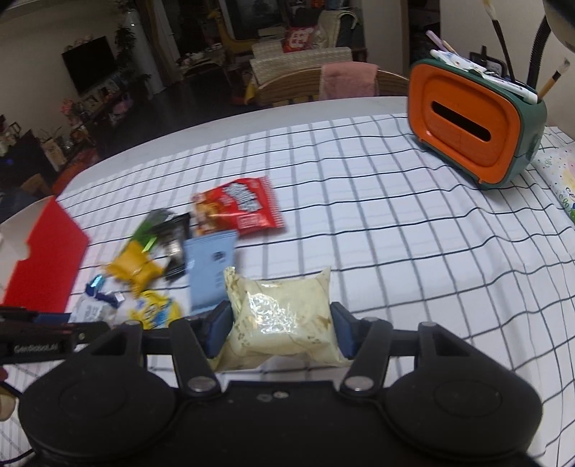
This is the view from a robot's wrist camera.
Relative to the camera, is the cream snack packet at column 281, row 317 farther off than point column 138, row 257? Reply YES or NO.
NO
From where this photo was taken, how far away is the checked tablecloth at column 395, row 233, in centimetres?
Around 27.8 centimetres.
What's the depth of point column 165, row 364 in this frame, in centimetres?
It's 22.9 centimetres away.
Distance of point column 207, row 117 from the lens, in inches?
Depth: 93.8 inches.
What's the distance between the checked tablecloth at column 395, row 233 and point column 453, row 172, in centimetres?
~15.7 centimetres
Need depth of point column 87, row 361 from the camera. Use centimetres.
I'd say 5.4 centimetres.
